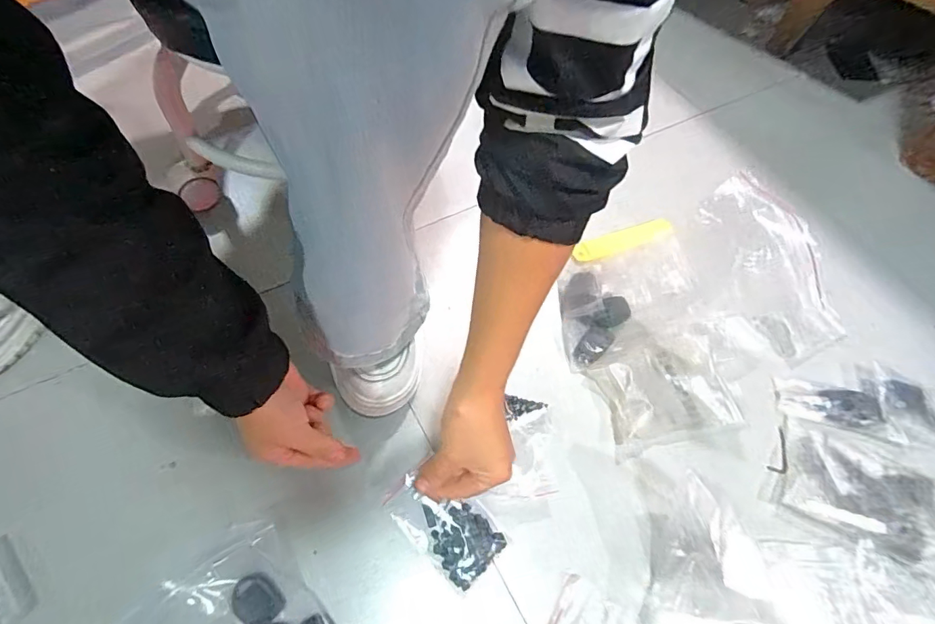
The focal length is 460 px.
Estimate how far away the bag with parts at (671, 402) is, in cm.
45.6
